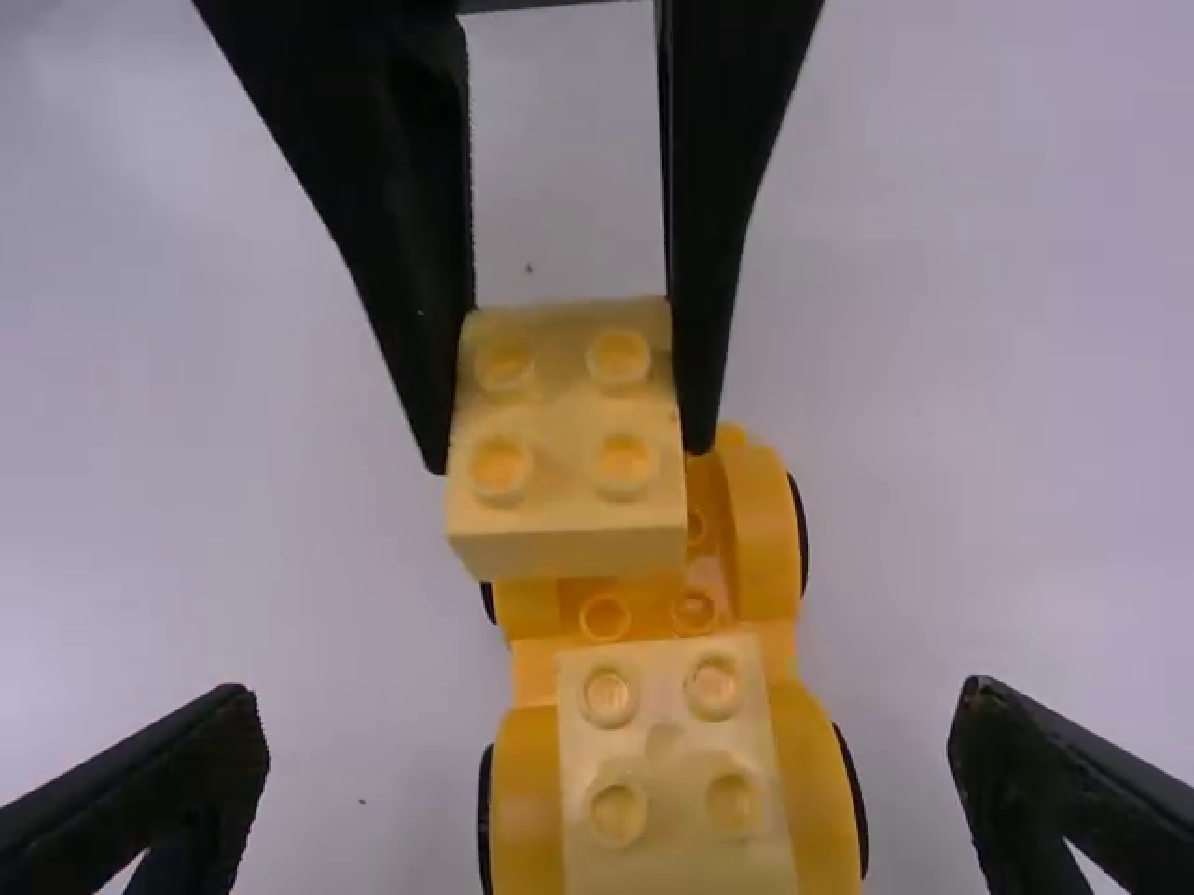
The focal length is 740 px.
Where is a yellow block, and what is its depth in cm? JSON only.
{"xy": [566, 437], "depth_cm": 10.0}
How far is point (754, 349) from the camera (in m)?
0.185
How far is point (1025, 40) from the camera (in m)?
0.233
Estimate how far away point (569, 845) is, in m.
0.096
